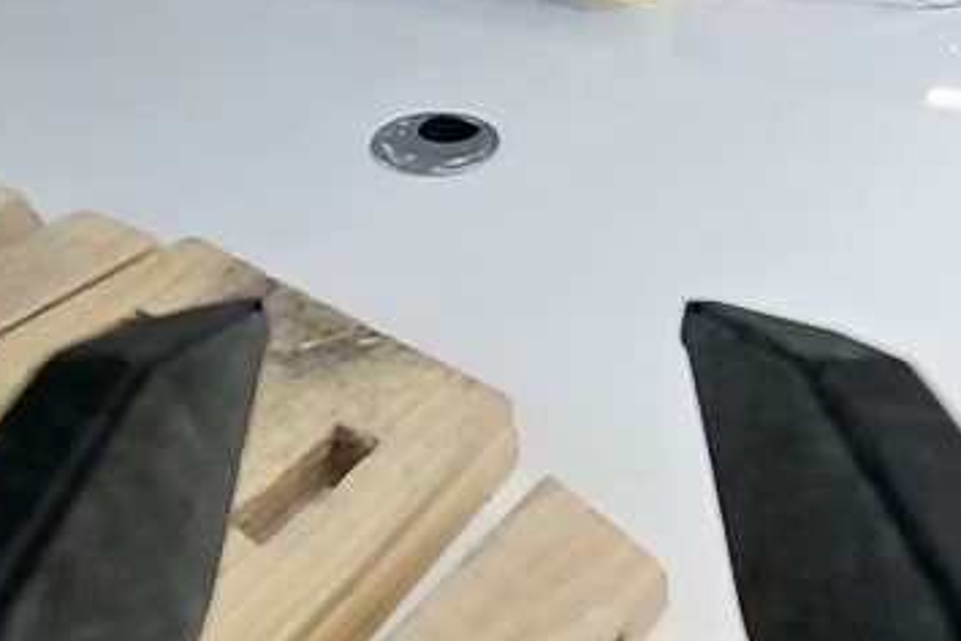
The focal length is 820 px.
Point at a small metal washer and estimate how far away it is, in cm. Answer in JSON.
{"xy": [424, 142], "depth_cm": 36.8}
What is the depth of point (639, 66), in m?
0.437
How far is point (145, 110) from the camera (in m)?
0.415
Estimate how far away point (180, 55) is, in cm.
47.2
